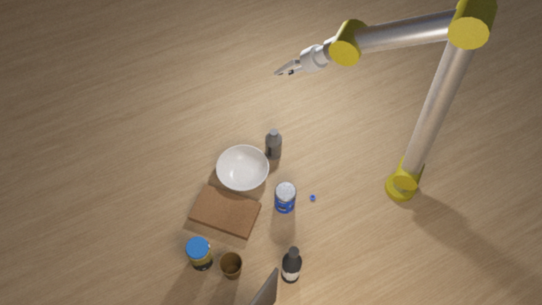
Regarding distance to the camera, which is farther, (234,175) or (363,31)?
(234,175)

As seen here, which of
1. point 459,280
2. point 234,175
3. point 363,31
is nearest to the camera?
point 363,31

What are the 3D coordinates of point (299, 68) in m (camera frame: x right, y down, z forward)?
(0.089, -0.261, 1.318)

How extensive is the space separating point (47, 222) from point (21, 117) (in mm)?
503

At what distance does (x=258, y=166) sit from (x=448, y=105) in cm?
71.6

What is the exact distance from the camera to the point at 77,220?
4.823 ft

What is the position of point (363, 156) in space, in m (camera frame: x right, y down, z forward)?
(0.352, 0.016, 1.616)

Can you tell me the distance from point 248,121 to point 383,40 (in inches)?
30.99

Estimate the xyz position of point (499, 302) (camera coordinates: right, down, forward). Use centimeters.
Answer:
(72.3, 47.5, 133.5)

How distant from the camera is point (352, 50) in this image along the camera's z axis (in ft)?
3.481

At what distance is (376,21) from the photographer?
2.014 m

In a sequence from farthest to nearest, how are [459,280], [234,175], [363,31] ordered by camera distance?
[234,175] > [459,280] > [363,31]

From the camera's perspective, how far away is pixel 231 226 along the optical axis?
1.431 metres

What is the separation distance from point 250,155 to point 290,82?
0.416m

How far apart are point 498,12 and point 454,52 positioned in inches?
54.17

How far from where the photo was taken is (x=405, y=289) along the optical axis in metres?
1.355

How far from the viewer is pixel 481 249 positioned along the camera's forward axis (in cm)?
142.7

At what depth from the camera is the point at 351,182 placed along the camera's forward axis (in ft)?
5.108

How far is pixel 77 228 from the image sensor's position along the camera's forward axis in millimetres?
1456

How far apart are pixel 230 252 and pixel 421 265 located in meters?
0.633

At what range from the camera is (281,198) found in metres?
1.399

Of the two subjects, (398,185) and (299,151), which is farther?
(299,151)
